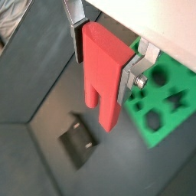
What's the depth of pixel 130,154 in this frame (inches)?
~15.9 inches
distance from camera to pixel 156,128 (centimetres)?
~38.4 centimetres
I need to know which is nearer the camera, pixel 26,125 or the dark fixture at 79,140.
The dark fixture at 79,140
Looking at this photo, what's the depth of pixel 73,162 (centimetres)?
~43.1 centimetres
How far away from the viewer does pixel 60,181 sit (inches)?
~18.8 inches
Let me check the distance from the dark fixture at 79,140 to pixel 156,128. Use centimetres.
~27.8 centimetres
